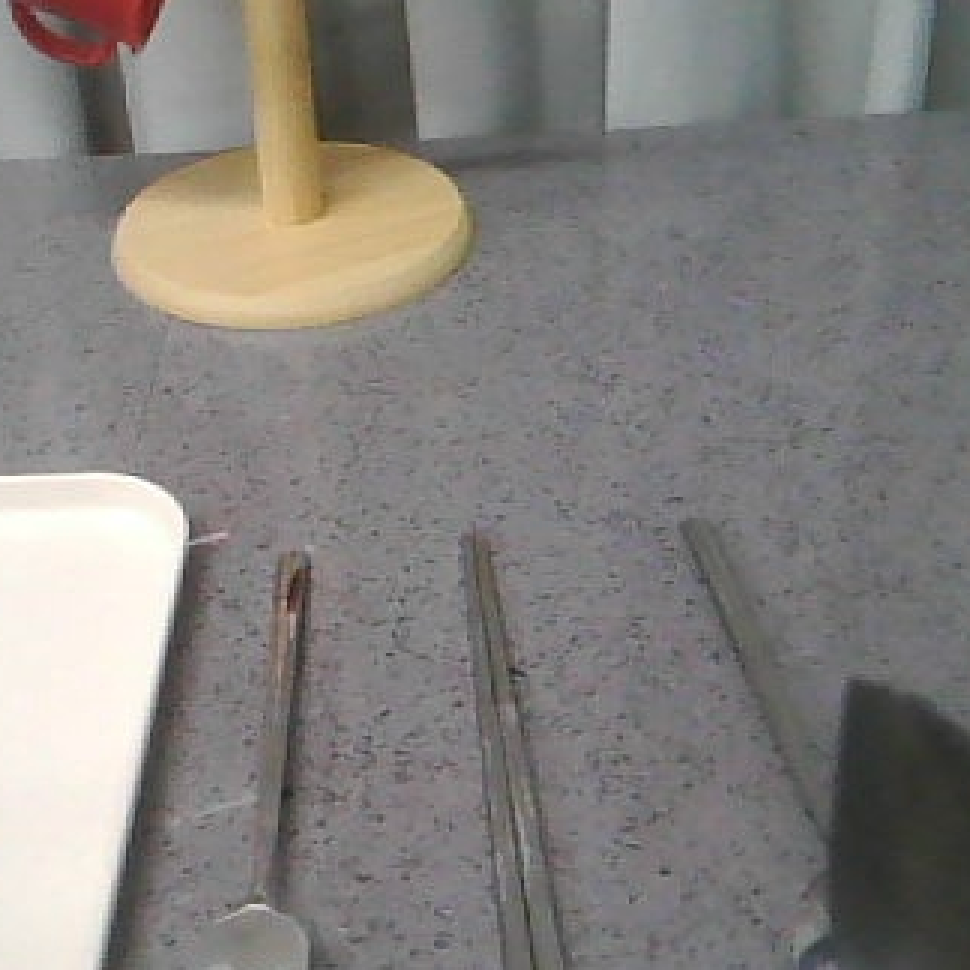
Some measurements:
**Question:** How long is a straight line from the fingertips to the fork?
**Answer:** 231mm

